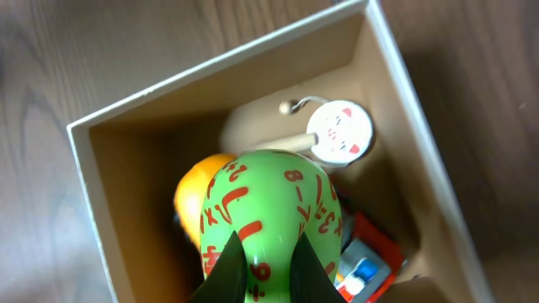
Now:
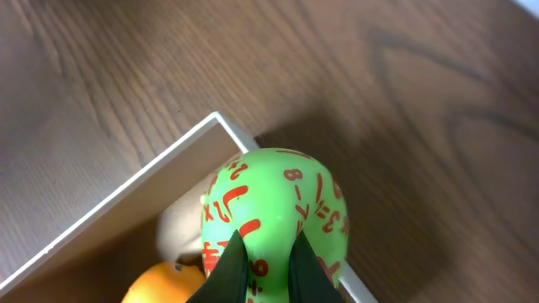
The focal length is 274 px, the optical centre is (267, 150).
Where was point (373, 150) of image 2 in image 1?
[482, 110]
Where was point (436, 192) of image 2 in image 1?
[537, 175]
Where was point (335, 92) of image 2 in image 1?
[464, 34]
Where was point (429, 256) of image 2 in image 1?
[498, 235]
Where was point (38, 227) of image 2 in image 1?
[111, 89]
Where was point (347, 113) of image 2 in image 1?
[468, 62]
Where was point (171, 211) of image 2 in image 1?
[245, 110]
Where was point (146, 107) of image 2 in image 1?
out of view
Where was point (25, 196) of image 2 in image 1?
[105, 55]
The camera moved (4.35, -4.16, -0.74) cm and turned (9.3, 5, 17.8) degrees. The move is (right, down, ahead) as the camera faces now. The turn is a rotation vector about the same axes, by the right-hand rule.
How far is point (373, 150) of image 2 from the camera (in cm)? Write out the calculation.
Match in image 1: (482, 110)
Lens distortion: small
Without the rotation = (482, 110) rotated by (-9.3, -5, -17.8) degrees = (427, 100)
Disparity in x = 427 - 373 = 54 px
Pixels from centre = 427 - 267 = 160 px
Depth = (focal length * move right - pixels from centre * move ahead) / disparity = (274 * 4.35 - 160 * (-0.74)) / 54 = (1191.9 - (-118.4)) / 54 = 1310.3 / 54 = 24.3 cm
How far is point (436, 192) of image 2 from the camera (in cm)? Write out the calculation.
Match in image 1: (537, 175)
Lens distortion: small
Without the rotation = (537, 175) rotated by (-9.3, -5, -17.8) degrees = (496, 141)
Disparity in x = 496 - 436 = 60 px
Pixels from centre = 496 - 267 = 229 px
Depth = (focal length * move right - pixels from centre * move ahead) / disparity = (274 * 4.35 - 229 * (-0.74)) / 60 = (1191.9 - (-169.46)) / 60 = 1361.36 / 60 = 22.7 cm
